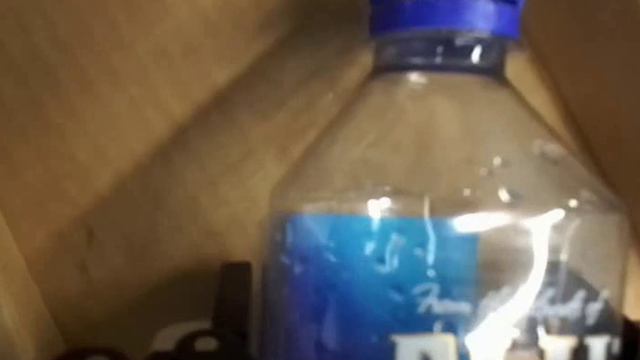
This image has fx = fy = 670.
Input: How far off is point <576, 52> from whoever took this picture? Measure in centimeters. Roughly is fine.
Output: Approximately 17 centimeters
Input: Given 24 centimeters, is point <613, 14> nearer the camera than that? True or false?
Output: True
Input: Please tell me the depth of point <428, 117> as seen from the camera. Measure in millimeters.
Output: Approximately 124 millimeters
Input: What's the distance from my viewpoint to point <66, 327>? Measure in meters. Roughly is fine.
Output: Approximately 0.16 meters
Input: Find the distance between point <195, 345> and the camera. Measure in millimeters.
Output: Approximately 116 millimeters
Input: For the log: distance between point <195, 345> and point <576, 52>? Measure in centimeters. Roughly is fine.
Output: Approximately 11 centimeters
